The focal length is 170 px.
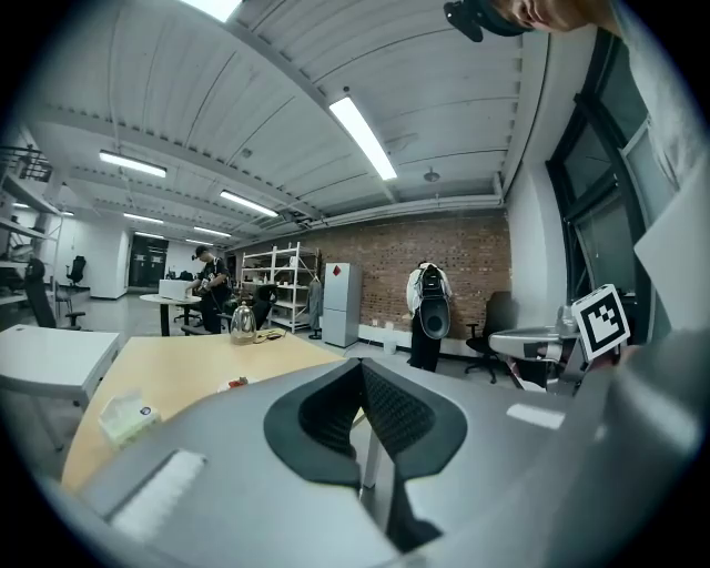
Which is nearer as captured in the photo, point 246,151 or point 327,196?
point 246,151

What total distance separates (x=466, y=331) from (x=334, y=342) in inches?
89.10

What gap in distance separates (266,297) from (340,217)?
2.414 meters

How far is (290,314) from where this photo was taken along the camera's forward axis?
424.7cm

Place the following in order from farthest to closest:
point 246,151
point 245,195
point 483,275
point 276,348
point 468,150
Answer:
1. point 245,195
2. point 483,275
3. point 246,151
4. point 468,150
5. point 276,348

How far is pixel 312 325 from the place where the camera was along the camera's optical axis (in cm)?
317.0

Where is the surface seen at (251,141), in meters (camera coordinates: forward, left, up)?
(1.577, 1.366, 1.784)

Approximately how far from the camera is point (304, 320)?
150.93 inches

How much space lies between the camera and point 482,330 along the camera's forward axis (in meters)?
2.258

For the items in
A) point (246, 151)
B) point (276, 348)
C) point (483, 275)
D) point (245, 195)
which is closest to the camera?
point (276, 348)

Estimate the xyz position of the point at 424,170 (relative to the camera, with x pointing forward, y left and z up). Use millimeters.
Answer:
(2120, -985, 1612)

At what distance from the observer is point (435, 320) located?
1.636 metres

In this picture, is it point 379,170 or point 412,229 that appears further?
point 412,229

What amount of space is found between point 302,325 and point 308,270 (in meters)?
1.291

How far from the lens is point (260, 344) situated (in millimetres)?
844

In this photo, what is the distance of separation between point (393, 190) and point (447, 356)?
117.62 inches

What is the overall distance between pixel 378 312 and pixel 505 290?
2213 mm

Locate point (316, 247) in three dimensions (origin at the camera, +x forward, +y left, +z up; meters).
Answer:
(4.029, 1.000, 0.781)

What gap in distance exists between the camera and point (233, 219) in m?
3.673

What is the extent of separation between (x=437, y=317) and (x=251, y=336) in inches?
64.93

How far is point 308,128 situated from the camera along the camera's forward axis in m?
1.493

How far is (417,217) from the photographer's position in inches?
114.01

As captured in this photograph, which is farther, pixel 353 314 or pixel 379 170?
pixel 353 314
